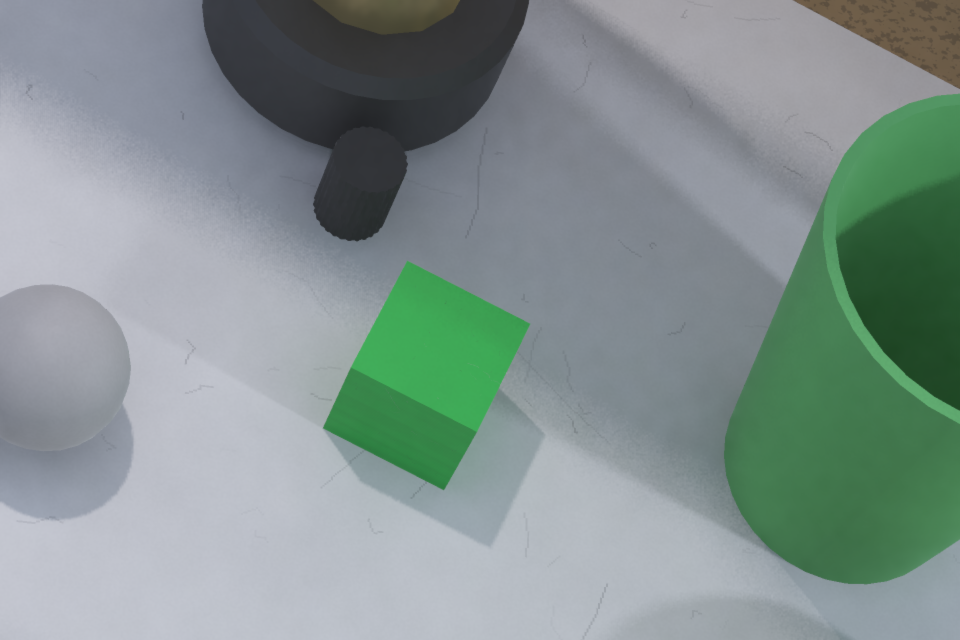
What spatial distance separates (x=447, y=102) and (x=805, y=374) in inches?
5.18

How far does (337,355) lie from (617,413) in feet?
0.243

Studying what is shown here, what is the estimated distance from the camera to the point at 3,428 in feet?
2.299

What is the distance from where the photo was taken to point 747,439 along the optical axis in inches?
29.32

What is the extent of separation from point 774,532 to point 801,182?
0.368 ft

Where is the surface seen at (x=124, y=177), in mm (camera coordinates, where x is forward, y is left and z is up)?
(764, 91, 36)

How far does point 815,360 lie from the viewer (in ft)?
2.252

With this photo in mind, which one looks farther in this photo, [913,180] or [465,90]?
[465,90]

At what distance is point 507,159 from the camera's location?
0.796 m

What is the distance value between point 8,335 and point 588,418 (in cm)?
15.6

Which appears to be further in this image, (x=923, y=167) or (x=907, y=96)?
(x=907, y=96)

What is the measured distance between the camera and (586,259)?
78.7 centimetres

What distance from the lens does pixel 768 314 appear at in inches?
31.24

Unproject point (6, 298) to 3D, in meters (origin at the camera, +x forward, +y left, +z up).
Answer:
(0.704, 0.112, 0.005)

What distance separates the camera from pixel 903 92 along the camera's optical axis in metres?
0.839

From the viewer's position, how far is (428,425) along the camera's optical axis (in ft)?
2.372

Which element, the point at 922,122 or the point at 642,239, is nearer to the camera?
the point at 922,122
